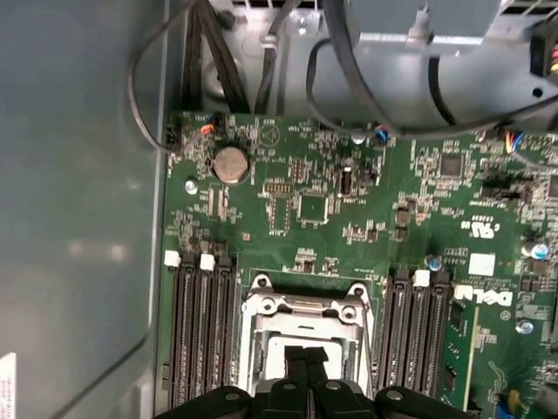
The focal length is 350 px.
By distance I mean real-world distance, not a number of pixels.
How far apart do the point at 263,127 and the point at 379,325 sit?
13.2 cm

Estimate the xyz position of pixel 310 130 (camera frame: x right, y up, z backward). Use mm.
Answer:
(18, 48, -196)

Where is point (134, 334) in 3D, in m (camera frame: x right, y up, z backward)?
(-0.079, -0.066, -0.188)

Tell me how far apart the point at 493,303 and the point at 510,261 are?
0.083 feet

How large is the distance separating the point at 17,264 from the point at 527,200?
23.2 cm

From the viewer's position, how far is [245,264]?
8.04 inches

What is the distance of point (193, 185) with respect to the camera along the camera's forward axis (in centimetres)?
20.2

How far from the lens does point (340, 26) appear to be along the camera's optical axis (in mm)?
121

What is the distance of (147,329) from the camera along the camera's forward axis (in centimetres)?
20.3

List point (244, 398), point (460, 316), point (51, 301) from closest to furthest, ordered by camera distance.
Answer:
point (244, 398), point (51, 301), point (460, 316)

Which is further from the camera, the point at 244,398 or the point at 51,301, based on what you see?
the point at 51,301

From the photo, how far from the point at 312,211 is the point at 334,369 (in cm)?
9.0

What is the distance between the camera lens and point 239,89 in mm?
209

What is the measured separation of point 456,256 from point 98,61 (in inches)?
7.91

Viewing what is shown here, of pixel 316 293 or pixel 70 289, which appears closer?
pixel 70 289

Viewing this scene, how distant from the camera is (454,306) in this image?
180 millimetres

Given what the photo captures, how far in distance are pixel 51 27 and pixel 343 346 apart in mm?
197

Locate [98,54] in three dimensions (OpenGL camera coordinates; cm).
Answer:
(-7.5, 6.6, -14.1)

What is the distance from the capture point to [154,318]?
210 mm

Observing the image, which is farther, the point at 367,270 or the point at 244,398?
the point at 367,270

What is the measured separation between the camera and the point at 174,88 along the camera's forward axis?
0.21 meters

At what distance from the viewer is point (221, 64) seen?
207 millimetres

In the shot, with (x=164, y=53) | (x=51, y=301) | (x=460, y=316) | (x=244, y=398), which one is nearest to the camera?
(x=244, y=398)
